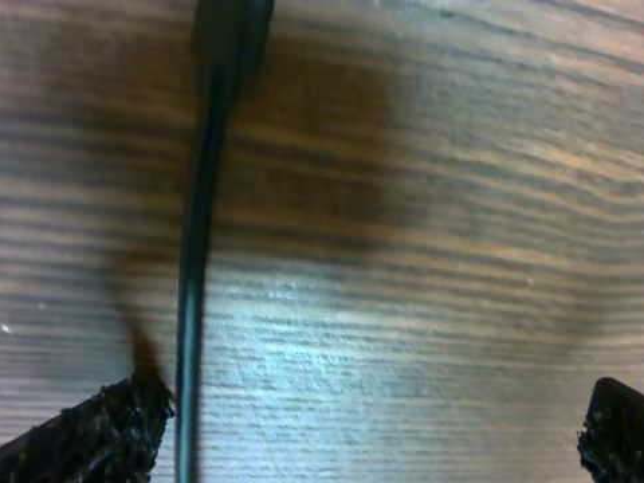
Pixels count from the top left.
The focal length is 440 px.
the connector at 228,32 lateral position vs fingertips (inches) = 1.0 left
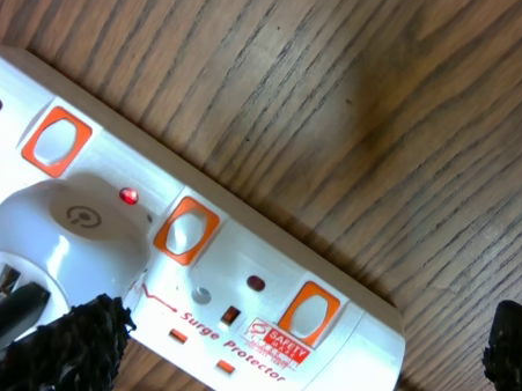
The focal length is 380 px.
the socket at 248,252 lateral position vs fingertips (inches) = 0.9 left
